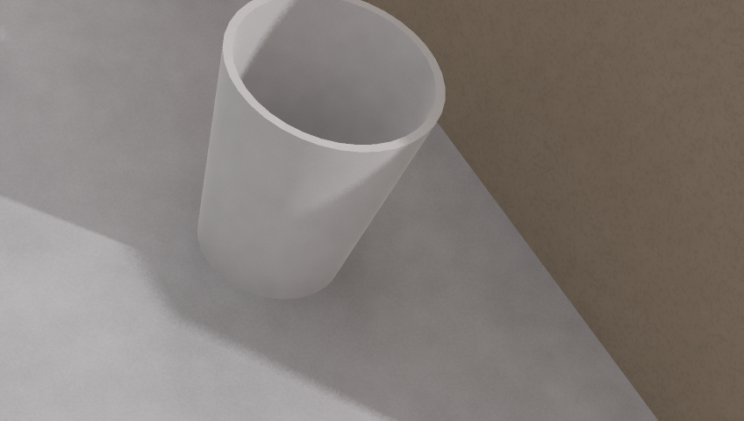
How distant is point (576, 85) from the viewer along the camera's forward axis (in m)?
0.68

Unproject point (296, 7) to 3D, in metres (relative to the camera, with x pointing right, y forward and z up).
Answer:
(-0.024, 0.647, 0.065)

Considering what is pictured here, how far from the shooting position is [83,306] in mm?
641

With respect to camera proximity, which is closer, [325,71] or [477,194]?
[325,71]

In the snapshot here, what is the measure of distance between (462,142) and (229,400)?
0.509 feet

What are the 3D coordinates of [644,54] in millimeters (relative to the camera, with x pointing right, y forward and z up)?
(87, 645, 50)

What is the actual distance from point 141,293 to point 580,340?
0.500 ft

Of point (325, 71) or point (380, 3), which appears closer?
point (325, 71)

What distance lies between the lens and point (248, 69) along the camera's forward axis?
25.65 inches

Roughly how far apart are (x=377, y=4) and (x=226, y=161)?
0.508ft

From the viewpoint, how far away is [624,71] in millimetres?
655

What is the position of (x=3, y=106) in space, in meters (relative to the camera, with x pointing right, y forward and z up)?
(-0.126, 0.690, 0.035)

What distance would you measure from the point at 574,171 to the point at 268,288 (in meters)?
0.11

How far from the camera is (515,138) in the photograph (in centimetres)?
71.0

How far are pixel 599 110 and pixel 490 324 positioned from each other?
82mm

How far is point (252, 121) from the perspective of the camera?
0.61 metres

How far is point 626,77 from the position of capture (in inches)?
25.75

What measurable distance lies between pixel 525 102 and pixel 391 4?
0.266 ft

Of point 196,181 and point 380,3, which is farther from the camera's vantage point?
point 380,3

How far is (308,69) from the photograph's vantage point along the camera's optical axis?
0.67 meters

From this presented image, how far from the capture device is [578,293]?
2.294ft
